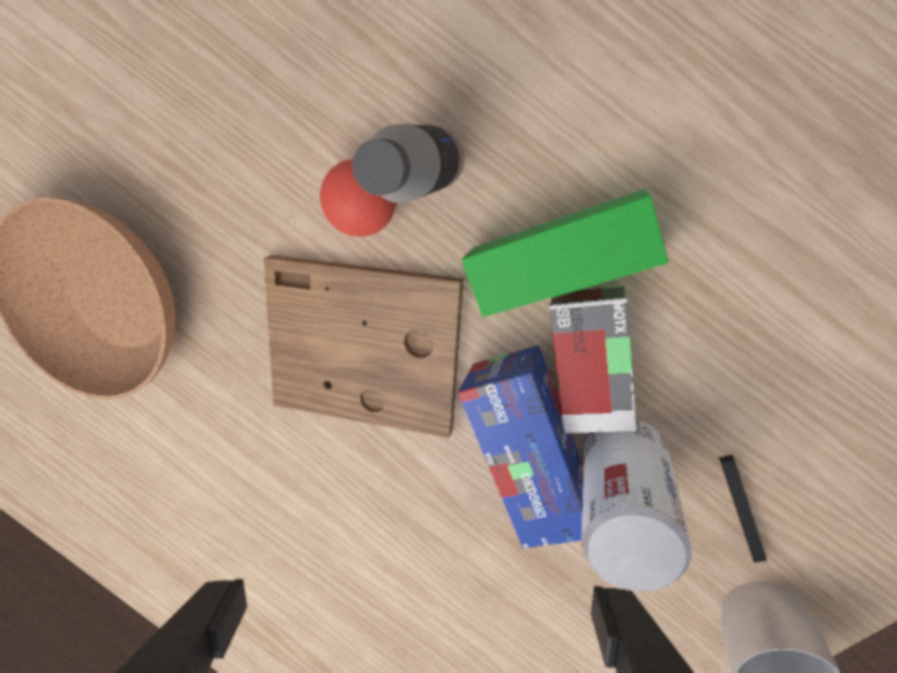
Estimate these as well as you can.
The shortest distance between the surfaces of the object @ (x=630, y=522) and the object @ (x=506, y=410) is 4 mm.
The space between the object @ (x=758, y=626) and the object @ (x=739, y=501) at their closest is 25 mm.
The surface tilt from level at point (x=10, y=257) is 65°.
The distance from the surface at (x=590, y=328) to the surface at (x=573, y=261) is 53 mm.
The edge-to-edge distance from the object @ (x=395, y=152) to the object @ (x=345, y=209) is 6 mm.
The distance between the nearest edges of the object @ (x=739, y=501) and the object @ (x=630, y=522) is 37 mm.
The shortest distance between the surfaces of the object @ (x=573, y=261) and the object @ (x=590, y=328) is 8 mm.
